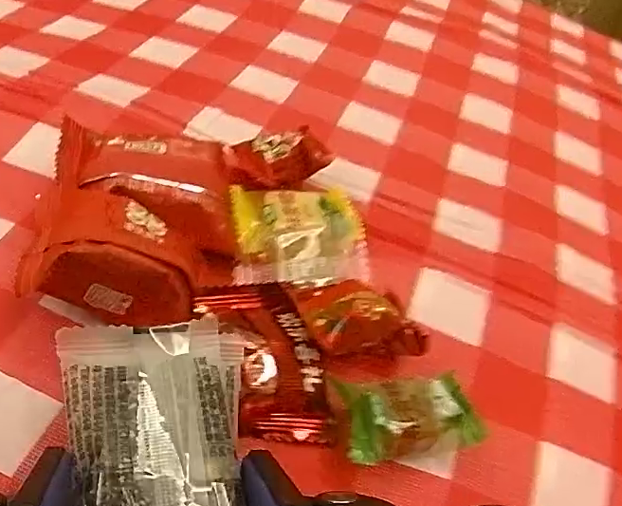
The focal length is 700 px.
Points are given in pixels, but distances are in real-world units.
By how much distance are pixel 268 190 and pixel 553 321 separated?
11.8 cm

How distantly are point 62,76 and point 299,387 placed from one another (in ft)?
0.65

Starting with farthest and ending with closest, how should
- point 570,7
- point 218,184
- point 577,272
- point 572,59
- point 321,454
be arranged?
point 570,7 > point 572,59 > point 577,272 > point 218,184 > point 321,454

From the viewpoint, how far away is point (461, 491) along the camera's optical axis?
195 millimetres

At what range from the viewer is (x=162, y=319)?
20.5cm

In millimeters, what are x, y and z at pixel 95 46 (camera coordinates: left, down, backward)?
(106, -106, -337)

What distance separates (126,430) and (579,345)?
0.18 metres

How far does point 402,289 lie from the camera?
0.824 ft

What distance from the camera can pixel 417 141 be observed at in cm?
33.1

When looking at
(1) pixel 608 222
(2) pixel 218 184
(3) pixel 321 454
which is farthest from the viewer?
(1) pixel 608 222

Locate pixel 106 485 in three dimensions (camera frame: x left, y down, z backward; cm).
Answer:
(3.8, 4.4, -12.6)

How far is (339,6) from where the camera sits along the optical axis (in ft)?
1.43

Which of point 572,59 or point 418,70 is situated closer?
point 418,70

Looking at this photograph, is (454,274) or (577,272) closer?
(454,274)

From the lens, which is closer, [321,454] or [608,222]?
[321,454]

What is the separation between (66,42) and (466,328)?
0.788ft

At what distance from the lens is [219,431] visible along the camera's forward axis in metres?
0.14

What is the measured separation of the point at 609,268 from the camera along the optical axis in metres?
0.29

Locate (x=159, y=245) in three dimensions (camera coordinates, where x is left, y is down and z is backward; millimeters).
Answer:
(44, -2, -206)

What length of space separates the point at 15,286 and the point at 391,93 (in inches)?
8.95

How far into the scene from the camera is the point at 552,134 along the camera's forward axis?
374 millimetres

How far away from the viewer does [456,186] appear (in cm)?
31.1

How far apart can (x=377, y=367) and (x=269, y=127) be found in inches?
5.22
